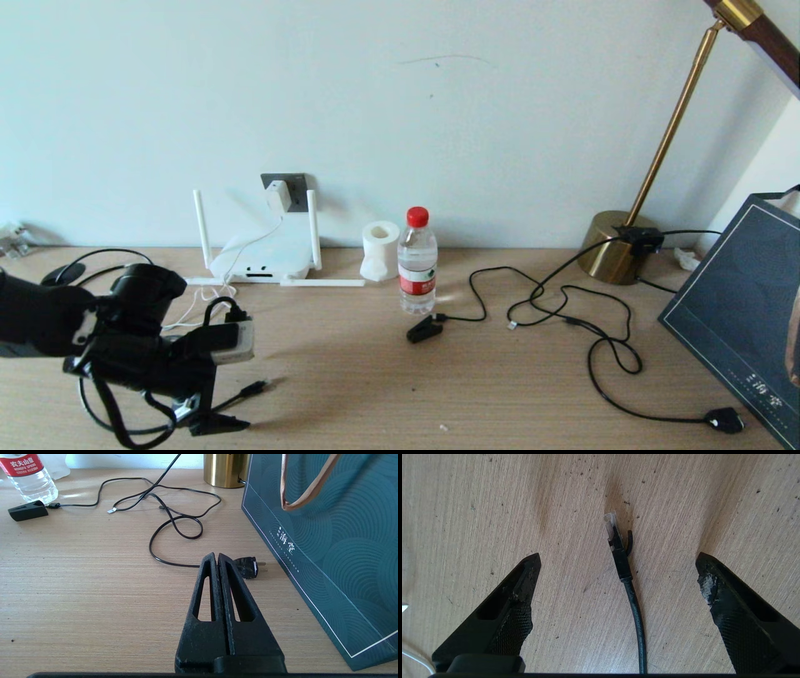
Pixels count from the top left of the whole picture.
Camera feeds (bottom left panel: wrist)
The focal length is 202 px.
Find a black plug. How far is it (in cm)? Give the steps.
Location: (247, 567)
Edges: (244, 557), (249, 579)
Span in the image = sqrt((249 - 244)^2 + (579 - 557)^2) = 23 px
True span: about 3.2 cm
Depth = focal length * true span / span in the image = 202 * 3.2 / 23 = 28.1 cm
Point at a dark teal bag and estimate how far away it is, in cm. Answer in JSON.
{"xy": [329, 547], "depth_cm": 20.9}
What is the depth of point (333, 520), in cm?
19.8
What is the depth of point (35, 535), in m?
0.365
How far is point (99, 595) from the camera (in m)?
0.274
